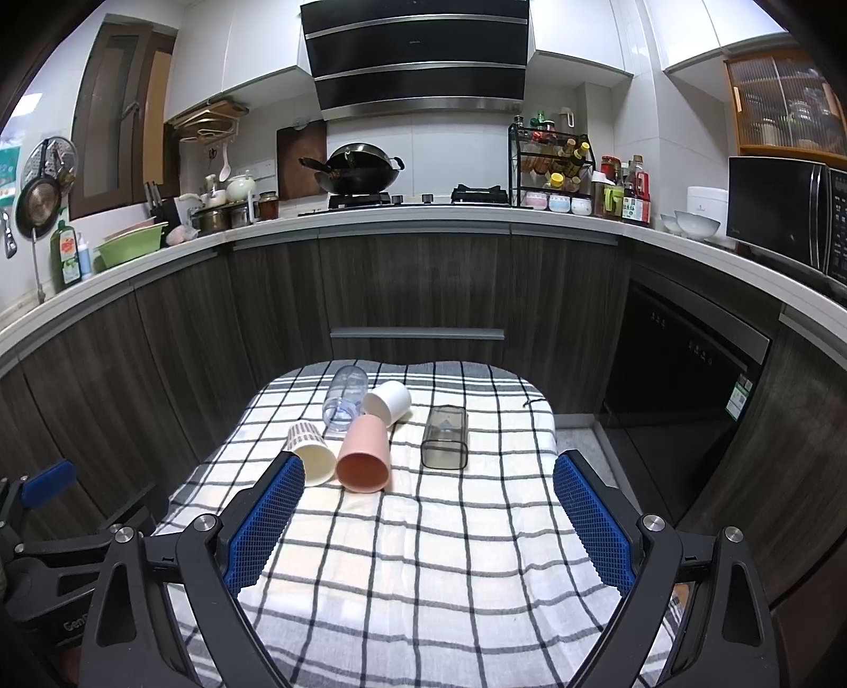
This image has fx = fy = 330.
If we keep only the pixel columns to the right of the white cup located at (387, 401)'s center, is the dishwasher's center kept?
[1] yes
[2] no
[1]
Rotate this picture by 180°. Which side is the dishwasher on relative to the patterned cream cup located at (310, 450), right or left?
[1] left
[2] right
[1]
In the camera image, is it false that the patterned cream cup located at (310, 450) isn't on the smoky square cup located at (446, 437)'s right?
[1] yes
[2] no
[2]
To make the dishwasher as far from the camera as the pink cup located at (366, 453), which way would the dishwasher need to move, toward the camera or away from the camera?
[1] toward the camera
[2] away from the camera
[1]
